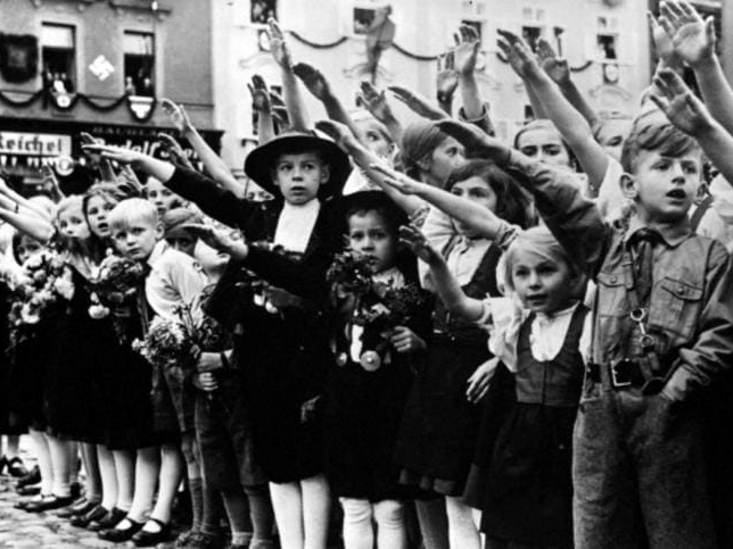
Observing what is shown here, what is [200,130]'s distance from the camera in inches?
1148

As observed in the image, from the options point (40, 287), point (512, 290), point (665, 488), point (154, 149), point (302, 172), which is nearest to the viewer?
point (665, 488)

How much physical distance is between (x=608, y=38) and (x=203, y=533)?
2638 cm

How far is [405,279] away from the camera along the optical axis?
18.4 feet

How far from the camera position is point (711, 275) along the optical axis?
3.79 metres

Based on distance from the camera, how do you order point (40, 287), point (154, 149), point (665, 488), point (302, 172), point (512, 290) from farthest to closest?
1. point (154, 149)
2. point (40, 287)
3. point (302, 172)
4. point (512, 290)
5. point (665, 488)

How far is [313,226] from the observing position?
20.0ft

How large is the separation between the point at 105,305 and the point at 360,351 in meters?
2.83

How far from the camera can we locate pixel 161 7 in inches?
1180

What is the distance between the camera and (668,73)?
3657mm

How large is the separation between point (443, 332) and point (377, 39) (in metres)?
22.6

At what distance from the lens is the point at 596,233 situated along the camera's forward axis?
4.10 meters

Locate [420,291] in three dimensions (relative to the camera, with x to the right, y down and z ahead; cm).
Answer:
(24, 7, 548)

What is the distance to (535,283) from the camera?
4485mm

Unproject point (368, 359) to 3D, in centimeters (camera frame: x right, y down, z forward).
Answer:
(1, 37, 548)

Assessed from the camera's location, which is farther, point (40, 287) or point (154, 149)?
point (154, 149)

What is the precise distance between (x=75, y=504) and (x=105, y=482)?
1.79 feet

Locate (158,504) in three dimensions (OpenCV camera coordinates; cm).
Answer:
(-126, 139, 759)

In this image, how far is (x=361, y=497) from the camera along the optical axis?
5539 millimetres

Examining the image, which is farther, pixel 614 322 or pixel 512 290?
pixel 512 290

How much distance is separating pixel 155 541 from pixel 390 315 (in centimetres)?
285

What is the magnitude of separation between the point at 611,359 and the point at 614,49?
28917 millimetres

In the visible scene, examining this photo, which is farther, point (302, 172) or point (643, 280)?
point (302, 172)
